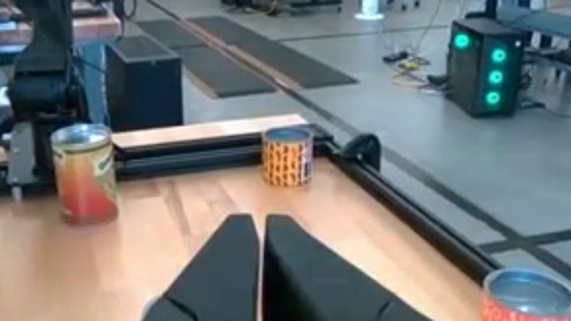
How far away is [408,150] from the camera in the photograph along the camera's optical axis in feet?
11.104

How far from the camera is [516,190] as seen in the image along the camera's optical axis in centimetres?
298.3

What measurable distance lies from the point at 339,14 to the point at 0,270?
5355 mm

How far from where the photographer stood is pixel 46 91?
0.739 m

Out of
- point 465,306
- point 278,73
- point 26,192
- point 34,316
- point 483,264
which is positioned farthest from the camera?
point 278,73

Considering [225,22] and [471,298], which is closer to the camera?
[471,298]

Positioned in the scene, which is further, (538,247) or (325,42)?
(325,42)

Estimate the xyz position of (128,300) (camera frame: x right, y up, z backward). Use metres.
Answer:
(-0.143, -0.127, -0.569)

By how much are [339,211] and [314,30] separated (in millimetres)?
4769

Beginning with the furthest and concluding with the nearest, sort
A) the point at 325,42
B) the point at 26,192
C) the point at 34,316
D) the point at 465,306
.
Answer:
the point at 325,42
the point at 26,192
the point at 465,306
the point at 34,316

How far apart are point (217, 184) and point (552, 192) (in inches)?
97.65

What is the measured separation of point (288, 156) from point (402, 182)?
227.4 centimetres

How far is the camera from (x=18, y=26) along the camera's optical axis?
74.29 inches

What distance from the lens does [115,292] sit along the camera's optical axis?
22.91 inches

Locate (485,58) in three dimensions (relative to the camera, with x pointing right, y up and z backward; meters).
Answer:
(1.089, 0.573, -3.738)

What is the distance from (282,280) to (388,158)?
324.4 cm

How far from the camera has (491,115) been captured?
154.19 inches

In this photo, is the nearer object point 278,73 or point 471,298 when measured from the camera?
point 471,298

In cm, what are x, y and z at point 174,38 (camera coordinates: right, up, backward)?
(-89.9, 98.0, -502.8)

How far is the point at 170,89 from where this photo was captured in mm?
2594

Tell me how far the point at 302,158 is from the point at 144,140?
27.4cm

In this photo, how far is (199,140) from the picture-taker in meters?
0.921

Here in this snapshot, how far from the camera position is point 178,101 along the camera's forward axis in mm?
2629
